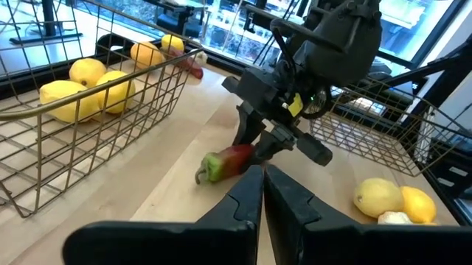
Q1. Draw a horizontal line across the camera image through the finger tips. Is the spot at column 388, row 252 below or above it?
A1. below

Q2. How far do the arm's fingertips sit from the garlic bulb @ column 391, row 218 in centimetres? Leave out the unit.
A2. 28.1

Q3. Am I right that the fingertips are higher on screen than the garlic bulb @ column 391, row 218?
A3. yes

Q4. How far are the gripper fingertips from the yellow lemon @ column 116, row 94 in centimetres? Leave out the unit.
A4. 30.3

